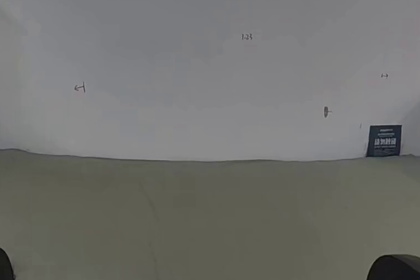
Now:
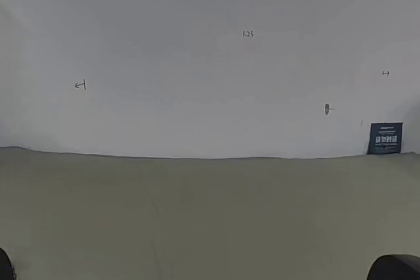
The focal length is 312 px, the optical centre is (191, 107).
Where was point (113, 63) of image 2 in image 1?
[112, 65]
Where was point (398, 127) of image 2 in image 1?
[397, 129]
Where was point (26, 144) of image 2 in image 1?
[25, 147]
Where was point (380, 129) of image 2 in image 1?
[379, 131]
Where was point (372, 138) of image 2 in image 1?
[371, 140]
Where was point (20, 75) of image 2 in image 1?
[19, 77]
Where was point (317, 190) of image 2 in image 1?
[315, 192]
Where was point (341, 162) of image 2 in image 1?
[340, 164]
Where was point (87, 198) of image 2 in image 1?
[86, 200]
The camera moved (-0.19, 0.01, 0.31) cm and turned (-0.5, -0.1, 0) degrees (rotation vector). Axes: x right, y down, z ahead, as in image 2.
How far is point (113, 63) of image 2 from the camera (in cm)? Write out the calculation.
In image 1: (112, 65)
Lens distortion: small
With the camera's turn undone = (112, 65) rotated by (0.5, 0.1, 0) degrees = (112, 62)
Shift in x = 112 - 113 = -1 px, too small to triangulate
Depth ~ 116.7 cm
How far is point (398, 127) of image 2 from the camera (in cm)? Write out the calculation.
In image 1: (397, 129)
Lens distortion: too large to triangulate
Depth ~ 121.2 cm
